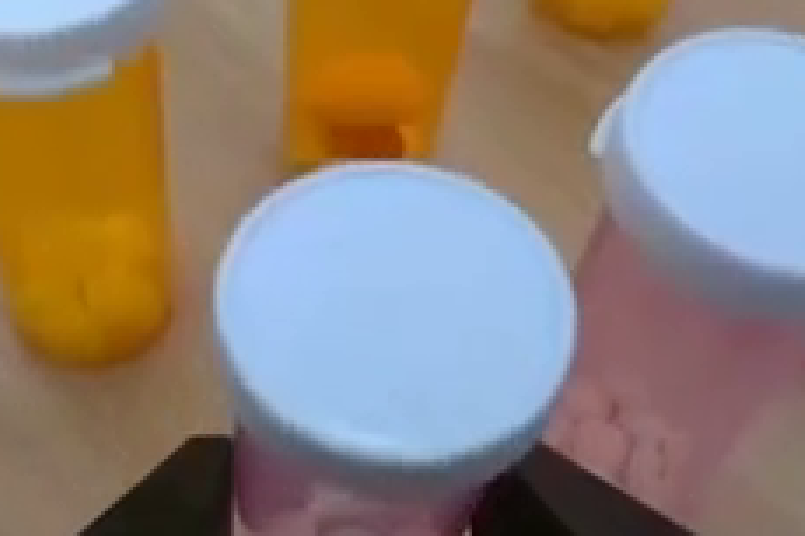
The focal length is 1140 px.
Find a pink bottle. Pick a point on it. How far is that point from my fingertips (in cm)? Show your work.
Where the fingertips would meet: at (362, 482), depth ≈ 10.9 cm
Pink bottle: at (390, 457), depth ≈ 8.0 cm
Ahead = object depth - fingertip depth = 8.0 - 10.9 = -2.9 cm
Right of the fingertips ≈ -0.1 cm
Down from the fingertips ≈ -0.7 cm
Straight-line distance = √(ahead² + right² + down²) = √((-2.9)² + (-0.1)² + (-0.7)²) = 3.0 cm
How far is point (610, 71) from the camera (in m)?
0.18
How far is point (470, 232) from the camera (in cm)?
9.0
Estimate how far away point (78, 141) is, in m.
0.11
